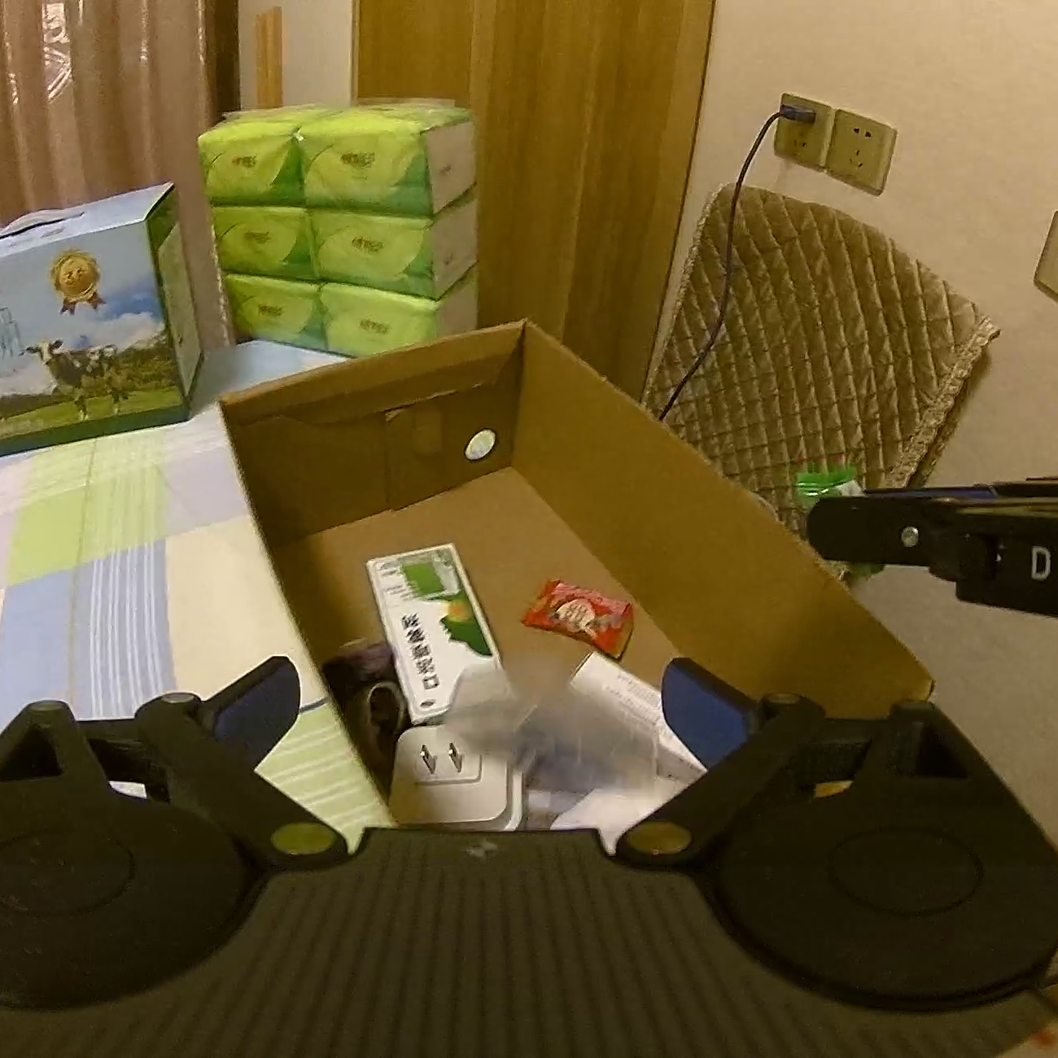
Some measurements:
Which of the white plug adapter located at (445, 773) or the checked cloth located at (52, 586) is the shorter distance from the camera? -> white plug adapter
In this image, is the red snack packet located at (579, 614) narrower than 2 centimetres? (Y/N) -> N
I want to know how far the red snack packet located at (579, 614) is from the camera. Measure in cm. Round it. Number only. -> 37
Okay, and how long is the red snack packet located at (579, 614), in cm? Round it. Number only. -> 7
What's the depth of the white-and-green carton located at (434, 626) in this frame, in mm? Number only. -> 340
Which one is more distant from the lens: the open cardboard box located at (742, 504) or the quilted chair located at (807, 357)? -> quilted chair
